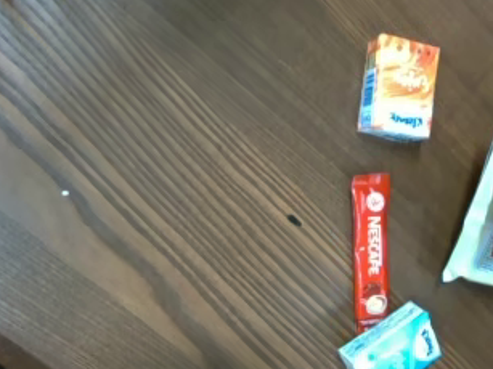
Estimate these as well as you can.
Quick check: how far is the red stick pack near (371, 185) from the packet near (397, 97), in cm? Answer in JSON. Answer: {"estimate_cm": 7.1}
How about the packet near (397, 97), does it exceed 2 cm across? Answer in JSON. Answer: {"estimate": true}
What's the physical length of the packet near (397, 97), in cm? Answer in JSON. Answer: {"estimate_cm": 7.7}
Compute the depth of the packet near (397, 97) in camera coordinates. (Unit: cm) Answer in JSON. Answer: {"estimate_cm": 39.7}
